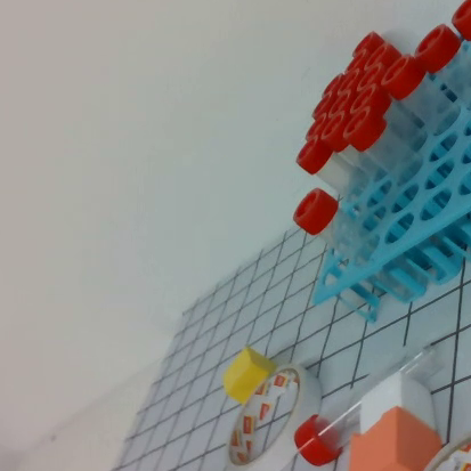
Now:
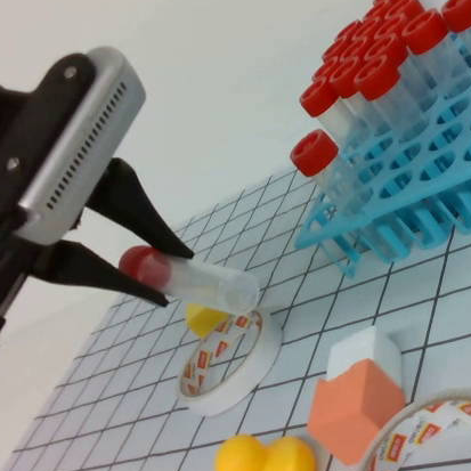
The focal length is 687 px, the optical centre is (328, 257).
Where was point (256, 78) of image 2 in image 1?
[256, 141]
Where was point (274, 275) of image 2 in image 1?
[301, 330]
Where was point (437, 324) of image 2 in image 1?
[461, 359]
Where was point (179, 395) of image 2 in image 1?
[228, 464]
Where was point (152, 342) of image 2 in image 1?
[195, 414]
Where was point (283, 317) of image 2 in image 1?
[316, 371]
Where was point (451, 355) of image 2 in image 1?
out of view
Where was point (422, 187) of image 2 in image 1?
[424, 227]
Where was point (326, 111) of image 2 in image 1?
[323, 166]
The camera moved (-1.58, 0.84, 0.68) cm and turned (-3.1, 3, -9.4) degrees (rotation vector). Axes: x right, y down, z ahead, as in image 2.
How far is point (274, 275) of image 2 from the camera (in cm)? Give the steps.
Same point in image 1: (301, 330)
Lens distortion: small
Corrected for the turn = (301, 330) rotated by (3.1, -3, 9.4) degrees = (257, 285)
Parallax in x = 257 - 274 = -17 px
Pixels from centre = 257 - 328 = -71 px
Depth = (focal length × move right - pixels from centre × move ahead) / parallax = (687 × (-1.58) - (-71) × 0.68) / (-17) = (-1085.46 - (-48.28)) / (-17) = -1037.18 / (-17) = 61.0 cm
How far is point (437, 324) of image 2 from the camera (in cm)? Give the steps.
Same point in image 1: (461, 359)
Lens distortion: small
Corrected for the turn = (461, 359) rotated by (3.1, -3, 9.4) degrees = (408, 338)
Parallax in x = 408 - 437 = -29 px
Pixels from centre = 408 - 328 = 80 px
Depth = (focal length × move right - pixels from centre × move ahead) / parallax = (687 × (-1.58) - 80 × 0.68) / (-29) = (-1085.46 - 54.4) / (-29) = -1139.86 / (-29) = 39.3 cm
